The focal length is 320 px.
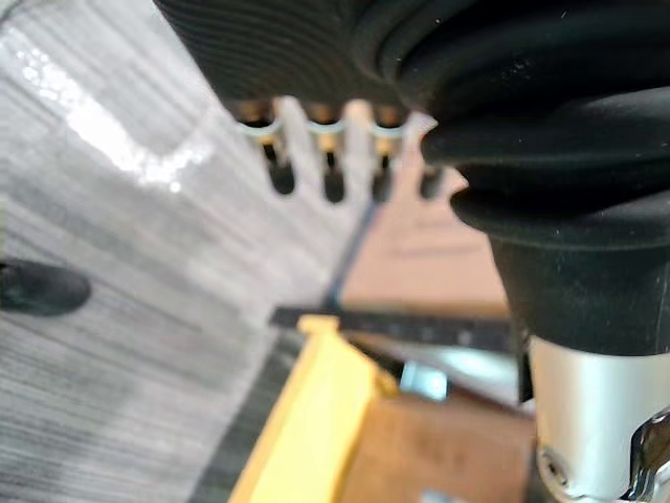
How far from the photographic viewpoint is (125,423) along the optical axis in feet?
1.58

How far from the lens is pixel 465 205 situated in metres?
0.08

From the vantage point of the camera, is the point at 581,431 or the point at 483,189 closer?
the point at 483,189

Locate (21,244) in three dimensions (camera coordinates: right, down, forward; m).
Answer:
(-0.426, -0.019, 0.415)

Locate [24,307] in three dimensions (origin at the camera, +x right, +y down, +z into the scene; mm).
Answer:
(-420, 64, 413)

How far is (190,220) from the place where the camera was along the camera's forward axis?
0.56m

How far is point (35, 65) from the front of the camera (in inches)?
17.15

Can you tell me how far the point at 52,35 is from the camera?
450 millimetres

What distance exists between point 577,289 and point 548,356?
3.0cm

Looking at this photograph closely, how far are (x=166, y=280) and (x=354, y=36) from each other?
55.8 centimetres

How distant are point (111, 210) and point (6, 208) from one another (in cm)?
11.4

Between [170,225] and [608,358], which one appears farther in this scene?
[170,225]

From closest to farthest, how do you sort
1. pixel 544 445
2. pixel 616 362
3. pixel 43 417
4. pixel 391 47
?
1. pixel 391 47
2. pixel 616 362
3. pixel 544 445
4. pixel 43 417

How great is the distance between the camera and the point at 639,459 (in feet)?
0.35

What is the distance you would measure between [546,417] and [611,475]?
0.03 meters

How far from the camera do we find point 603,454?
4.23 inches

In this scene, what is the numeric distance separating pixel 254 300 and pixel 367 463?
344 mm

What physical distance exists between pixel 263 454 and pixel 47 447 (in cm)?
29.0

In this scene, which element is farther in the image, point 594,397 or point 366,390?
point 366,390

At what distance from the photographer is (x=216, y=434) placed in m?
0.56

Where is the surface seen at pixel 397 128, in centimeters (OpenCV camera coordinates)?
(2.0, -4.9, 11.8)

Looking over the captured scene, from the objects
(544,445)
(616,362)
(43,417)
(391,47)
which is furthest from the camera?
(43,417)

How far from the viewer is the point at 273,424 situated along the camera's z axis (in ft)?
1.51
